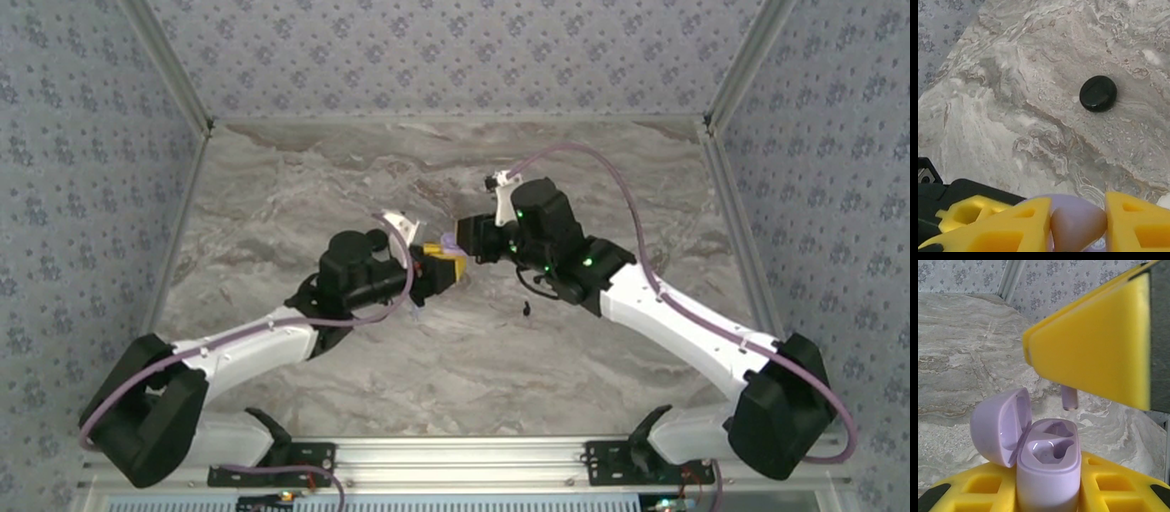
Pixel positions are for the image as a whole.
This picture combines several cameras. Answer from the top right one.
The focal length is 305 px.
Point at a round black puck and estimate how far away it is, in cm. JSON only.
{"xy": [1098, 93], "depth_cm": 37.7}
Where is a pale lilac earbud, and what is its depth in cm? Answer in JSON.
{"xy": [1075, 232], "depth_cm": 8.1}
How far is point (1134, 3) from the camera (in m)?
0.448
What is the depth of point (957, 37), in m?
0.706
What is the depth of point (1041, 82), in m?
0.463
